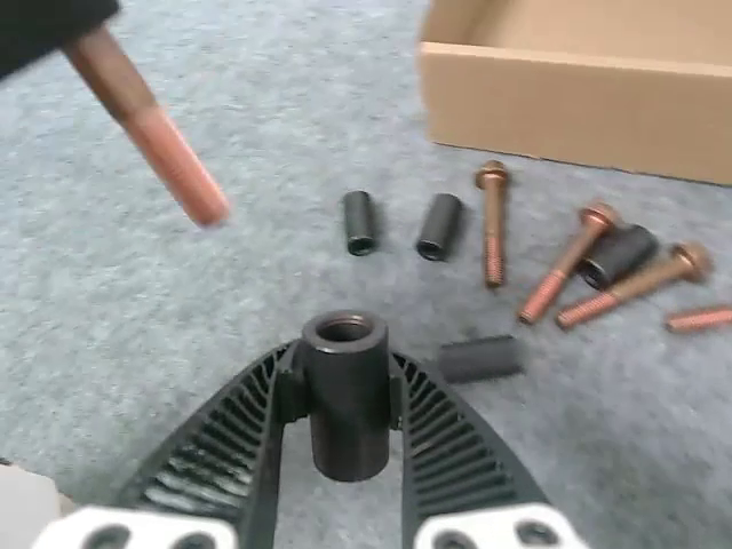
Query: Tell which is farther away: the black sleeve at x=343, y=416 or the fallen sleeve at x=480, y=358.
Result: The fallen sleeve.
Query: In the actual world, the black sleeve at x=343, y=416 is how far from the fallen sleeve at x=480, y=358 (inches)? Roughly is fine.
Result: 5 inches.
